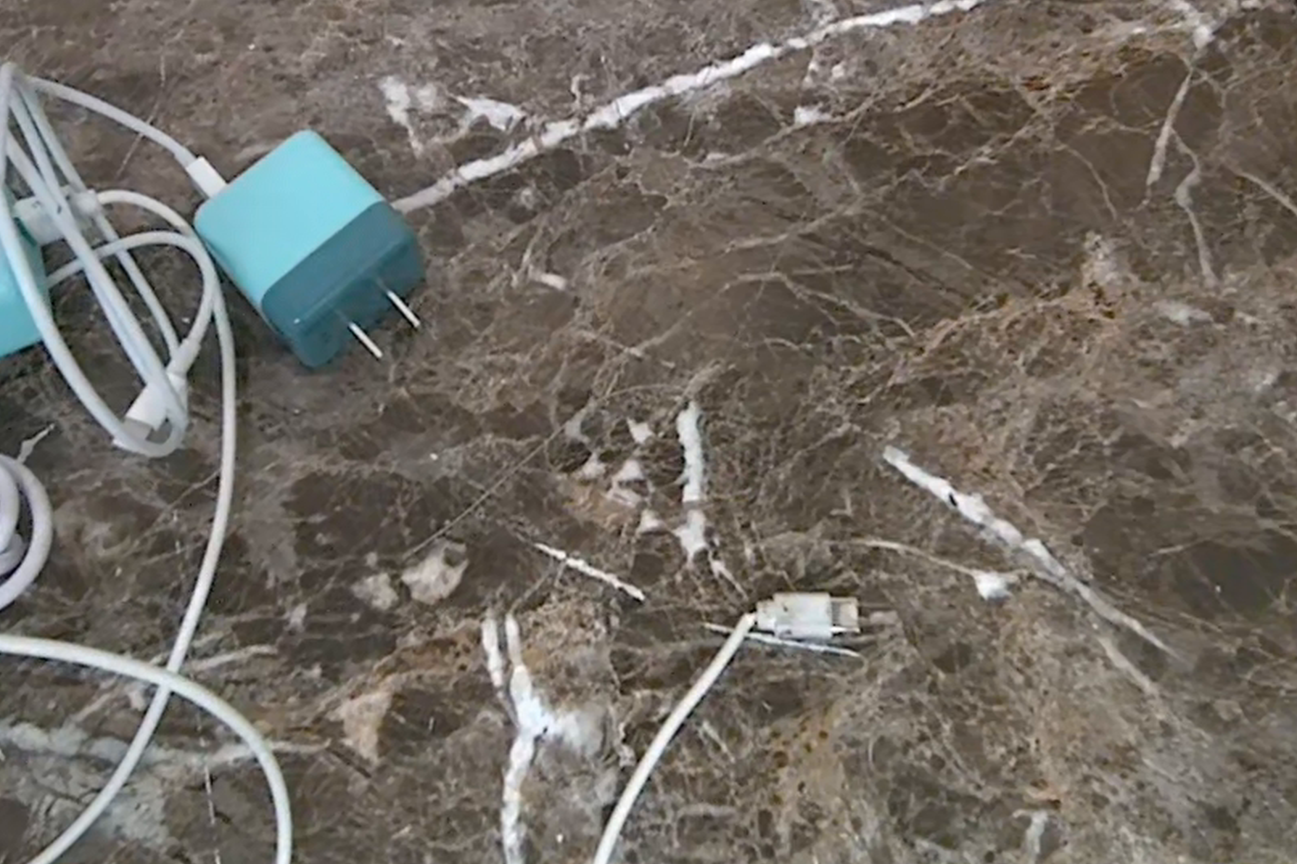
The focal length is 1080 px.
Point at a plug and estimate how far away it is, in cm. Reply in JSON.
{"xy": [308, 237], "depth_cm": 27.9}
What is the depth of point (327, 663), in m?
0.265
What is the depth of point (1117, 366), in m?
0.309
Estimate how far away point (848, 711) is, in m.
0.269
